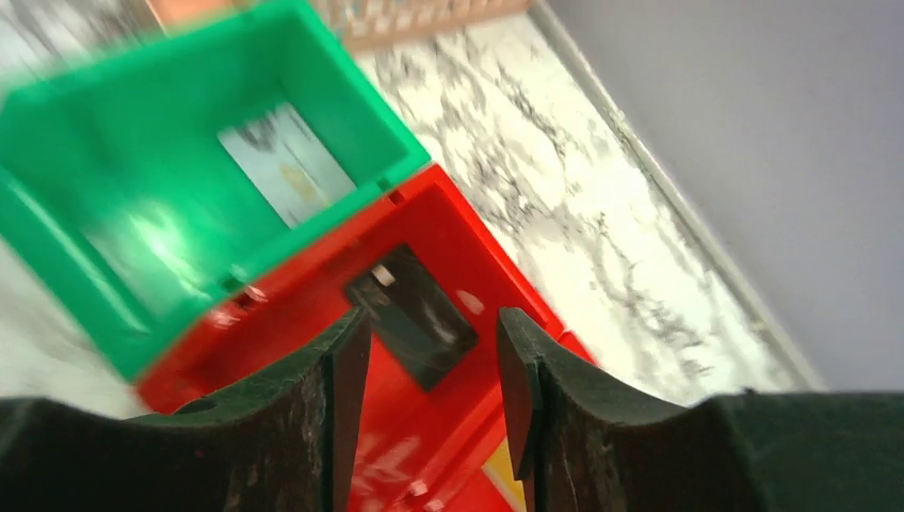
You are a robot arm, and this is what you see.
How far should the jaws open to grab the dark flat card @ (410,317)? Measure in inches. roughly 2.0 in
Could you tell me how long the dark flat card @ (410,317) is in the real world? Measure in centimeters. roughly 8.2 cm
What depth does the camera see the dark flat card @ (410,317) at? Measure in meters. roughly 0.294 m
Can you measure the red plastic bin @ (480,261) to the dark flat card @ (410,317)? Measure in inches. roughly 2.6 in
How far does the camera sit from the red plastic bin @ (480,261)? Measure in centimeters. roughly 25.8 cm
